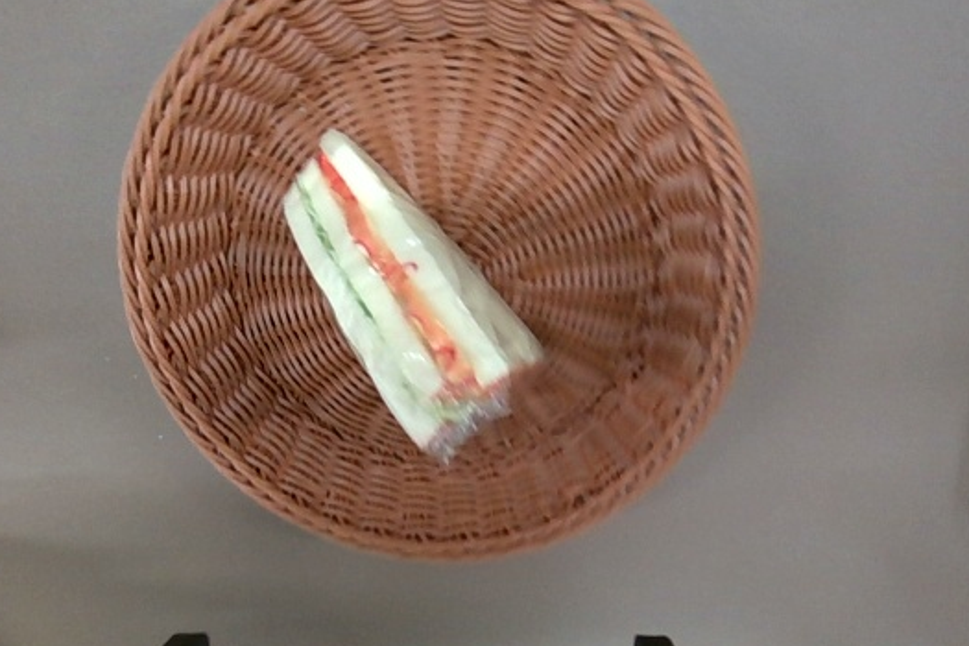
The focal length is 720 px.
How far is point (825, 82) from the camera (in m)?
0.34
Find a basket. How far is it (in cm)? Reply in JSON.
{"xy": [661, 167], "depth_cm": 33.3}
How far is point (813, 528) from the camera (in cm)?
44.6
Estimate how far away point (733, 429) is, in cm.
41.7
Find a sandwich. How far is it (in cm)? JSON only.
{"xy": [410, 296], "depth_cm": 28.5}
